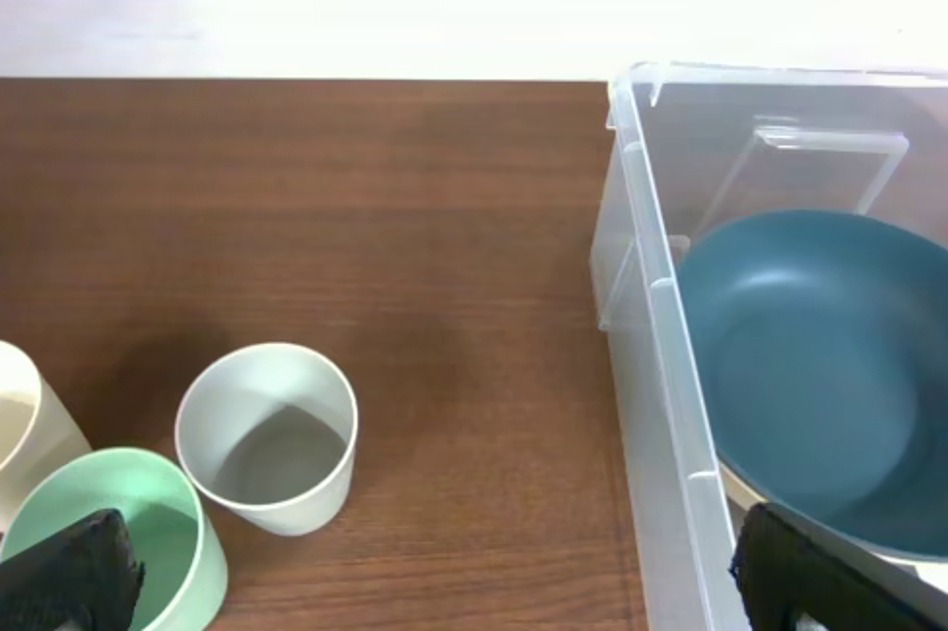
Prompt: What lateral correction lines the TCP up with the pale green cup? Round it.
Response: left by 14 centimetres

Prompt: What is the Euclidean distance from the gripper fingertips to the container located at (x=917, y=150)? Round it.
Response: about 42 centimetres

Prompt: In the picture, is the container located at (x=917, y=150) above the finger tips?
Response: yes

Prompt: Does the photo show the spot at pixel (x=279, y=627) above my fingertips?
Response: no

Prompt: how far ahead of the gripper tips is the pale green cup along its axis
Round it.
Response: about 14 centimetres

